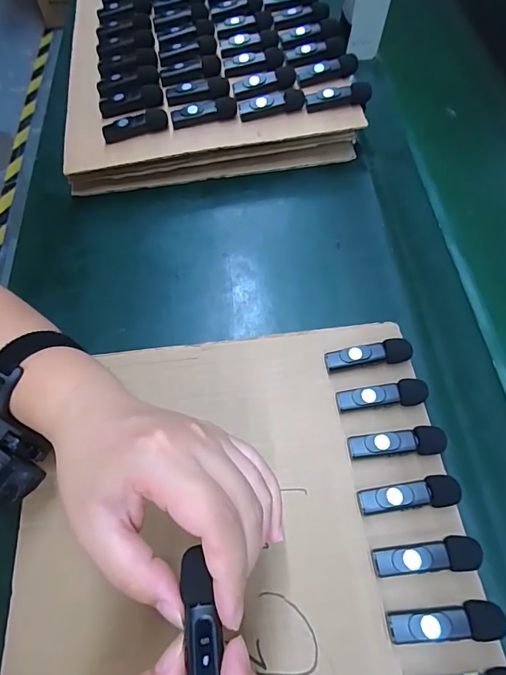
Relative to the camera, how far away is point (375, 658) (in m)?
0.26

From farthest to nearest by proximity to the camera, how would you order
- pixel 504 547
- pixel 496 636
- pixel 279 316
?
pixel 279 316, pixel 504 547, pixel 496 636

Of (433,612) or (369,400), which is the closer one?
(433,612)

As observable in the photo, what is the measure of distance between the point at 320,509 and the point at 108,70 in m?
0.47

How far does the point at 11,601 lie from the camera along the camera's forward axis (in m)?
0.28

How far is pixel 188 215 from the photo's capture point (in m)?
0.42

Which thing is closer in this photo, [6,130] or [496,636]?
[496,636]

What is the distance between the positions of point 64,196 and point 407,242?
347 millimetres

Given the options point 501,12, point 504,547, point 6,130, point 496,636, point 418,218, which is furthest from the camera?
point 6,130

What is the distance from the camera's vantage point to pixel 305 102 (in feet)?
1.29

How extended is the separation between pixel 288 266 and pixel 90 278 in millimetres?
187

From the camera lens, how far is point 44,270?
0.39 m

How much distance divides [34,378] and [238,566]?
6.48 inches

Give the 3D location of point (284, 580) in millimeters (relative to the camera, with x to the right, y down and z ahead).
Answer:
(20, 152, 279)

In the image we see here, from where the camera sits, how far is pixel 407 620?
25.7 cm

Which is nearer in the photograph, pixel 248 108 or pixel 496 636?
pixel 496 636

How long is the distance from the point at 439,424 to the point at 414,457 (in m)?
0.03

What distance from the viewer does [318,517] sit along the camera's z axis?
293mm

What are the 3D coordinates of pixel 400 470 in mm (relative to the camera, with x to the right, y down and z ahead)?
(103, 90, 299)

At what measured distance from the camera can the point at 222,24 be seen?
449mm

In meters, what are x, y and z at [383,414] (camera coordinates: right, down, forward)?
(0.097, 0.054, 0.317)

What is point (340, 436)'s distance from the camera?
12.33 inches

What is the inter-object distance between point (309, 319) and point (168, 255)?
15.1cm
